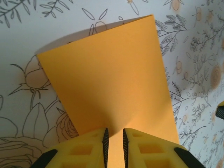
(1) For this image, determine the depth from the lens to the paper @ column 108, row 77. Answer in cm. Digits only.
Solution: 9.6
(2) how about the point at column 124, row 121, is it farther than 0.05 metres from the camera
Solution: Yes.
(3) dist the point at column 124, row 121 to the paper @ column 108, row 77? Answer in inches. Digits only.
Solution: 1.6
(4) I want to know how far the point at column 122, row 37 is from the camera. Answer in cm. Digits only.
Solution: 10.0
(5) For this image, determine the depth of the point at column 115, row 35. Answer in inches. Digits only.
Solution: 3.8
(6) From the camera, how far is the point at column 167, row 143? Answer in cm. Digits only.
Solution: 6.7
